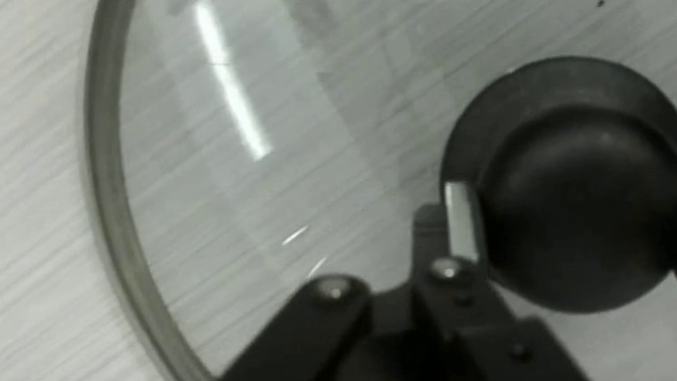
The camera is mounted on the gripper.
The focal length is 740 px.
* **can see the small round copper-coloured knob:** false
* **the round black knob located at (580,196) vs point (47,184) farther:** point (47,184)
